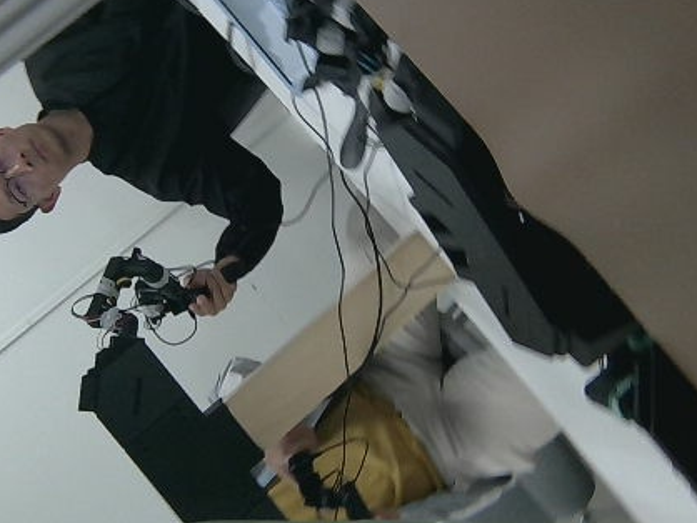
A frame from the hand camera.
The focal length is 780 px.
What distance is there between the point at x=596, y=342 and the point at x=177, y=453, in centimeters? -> 69.3 centimeters.
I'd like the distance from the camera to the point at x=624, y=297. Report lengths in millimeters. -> 613 millimeters.
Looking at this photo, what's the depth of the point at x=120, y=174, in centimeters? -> 167.6 centimeters.
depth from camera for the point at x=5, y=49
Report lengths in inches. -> 21.7 inches.
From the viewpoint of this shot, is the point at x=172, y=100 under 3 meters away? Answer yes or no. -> Yes.
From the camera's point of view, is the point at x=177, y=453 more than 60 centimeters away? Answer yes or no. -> Yes.
